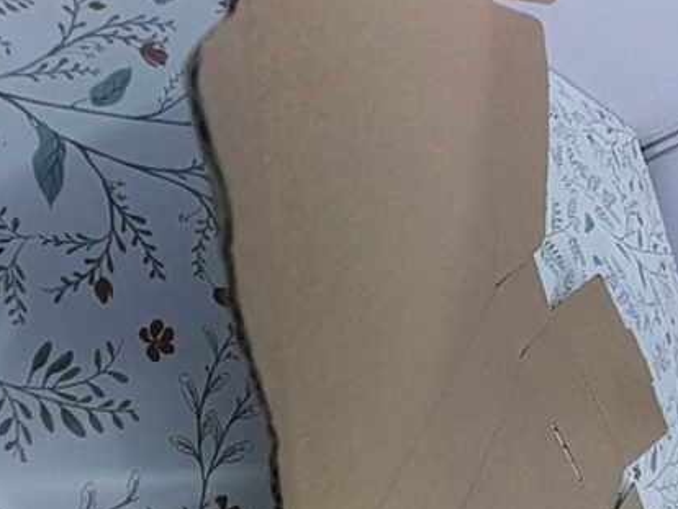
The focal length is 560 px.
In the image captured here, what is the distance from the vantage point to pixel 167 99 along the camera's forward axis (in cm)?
26.7

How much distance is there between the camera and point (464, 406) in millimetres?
306

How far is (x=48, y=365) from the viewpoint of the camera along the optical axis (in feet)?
0.631

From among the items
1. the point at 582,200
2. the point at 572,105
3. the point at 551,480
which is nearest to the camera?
the point at 551,480

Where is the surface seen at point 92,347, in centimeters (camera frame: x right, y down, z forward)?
(-9.9, 3.7, 20.6)

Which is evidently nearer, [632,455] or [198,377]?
[198,377]

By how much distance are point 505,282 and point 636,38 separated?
0.387 meters

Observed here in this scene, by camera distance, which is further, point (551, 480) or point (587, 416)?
point (587, 416)

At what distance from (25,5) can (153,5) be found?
73 mm

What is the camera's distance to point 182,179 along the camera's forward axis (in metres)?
0.258

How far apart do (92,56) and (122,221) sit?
90 millimetres

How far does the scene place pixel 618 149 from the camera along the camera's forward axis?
2.195 feet

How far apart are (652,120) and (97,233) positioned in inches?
31.01

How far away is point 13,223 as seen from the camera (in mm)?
200

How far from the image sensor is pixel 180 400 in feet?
0.731

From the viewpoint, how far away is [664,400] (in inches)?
21.24

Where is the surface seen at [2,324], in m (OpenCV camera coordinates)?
(-0.129, 0.026, 0.186)

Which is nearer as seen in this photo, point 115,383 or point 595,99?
point 115,383

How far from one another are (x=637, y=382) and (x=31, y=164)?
0.510 metres

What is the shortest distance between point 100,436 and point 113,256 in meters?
0.076

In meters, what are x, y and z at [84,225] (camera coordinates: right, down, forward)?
(-0.108, -0.013, 0.220)

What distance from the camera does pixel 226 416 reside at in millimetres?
232

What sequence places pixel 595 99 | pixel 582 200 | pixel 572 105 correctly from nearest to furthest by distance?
pixel 582 200 < pixel 572 105 < pixel 595 99
